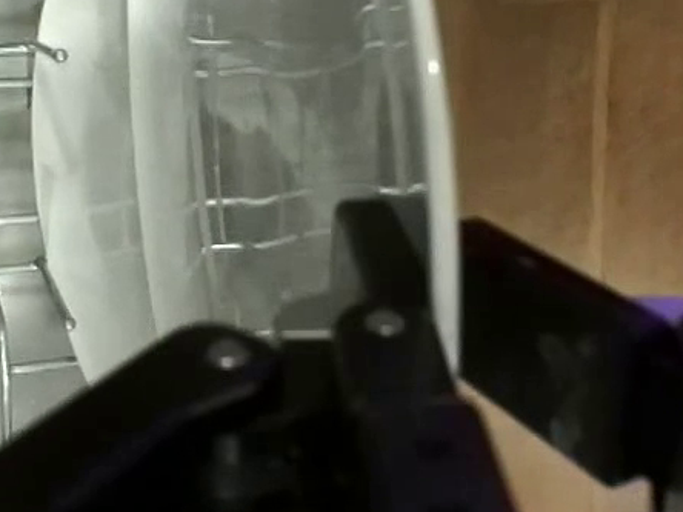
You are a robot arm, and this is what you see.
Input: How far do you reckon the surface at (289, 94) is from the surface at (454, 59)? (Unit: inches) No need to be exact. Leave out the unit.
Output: 39
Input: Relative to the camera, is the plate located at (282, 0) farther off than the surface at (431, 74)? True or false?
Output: true
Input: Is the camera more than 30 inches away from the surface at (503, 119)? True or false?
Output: true
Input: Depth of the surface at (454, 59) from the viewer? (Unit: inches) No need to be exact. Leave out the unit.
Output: 46
